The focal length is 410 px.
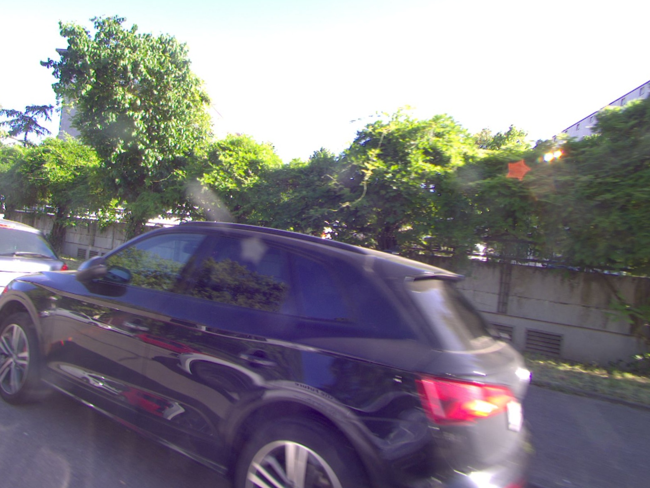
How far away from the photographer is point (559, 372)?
6401 millimetres

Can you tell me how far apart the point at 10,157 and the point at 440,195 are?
19970 millimetres

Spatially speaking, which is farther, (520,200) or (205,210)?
(205,210)

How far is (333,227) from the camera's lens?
1056 centimetres

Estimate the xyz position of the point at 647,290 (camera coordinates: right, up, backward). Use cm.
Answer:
(577, -81, -773)

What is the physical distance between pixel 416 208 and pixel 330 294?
21.3ft

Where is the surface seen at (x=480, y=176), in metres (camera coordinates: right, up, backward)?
(3.11, 1.31, -8.54)

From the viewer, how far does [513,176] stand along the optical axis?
7570 millimetres

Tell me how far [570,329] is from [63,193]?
676 inches

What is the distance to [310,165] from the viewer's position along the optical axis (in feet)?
35.1

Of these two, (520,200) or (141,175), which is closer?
(520,200)

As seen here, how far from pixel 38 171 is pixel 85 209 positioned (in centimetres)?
213

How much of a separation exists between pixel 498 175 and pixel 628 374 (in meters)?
3.96

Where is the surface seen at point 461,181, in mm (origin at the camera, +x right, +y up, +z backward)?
(2641, 1159, -8198)

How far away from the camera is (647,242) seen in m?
5.88

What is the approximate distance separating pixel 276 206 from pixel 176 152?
3544mm

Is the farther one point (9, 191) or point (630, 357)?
point (9, 191)

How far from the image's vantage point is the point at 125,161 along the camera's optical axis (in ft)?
39.5

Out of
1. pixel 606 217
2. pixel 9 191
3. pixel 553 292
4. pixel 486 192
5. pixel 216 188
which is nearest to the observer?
pixel 606 217

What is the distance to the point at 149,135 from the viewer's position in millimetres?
11780

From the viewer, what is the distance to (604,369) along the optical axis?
24.8 ft

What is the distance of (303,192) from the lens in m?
10.1

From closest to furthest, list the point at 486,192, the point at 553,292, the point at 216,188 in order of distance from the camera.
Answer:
1. the point at 486,192
2. the point at 553,292
3. the point at 216,188
